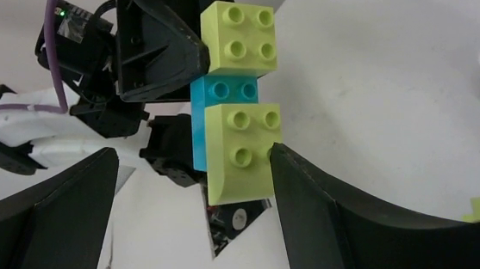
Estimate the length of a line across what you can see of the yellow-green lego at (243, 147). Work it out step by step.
True size ~ 4.4 cm
Endpoints: (242, 104), (245, 200)
Apparent size = sqrt((245 - 242)**2 + (200 - 104)**2) = 96 px
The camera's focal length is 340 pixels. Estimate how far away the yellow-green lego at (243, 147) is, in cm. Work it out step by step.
Depth = focal length * true size / apparent size = 340 * 4.4 / 96 = 15.6 cm
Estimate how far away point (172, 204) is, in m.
0.661
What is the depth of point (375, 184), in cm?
32.9
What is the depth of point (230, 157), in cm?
15.1
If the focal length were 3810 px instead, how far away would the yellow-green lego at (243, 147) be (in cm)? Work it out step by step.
Depth = focal length * true size / apparent size = 3810 * 4.4 / 96 = 174.6 cm
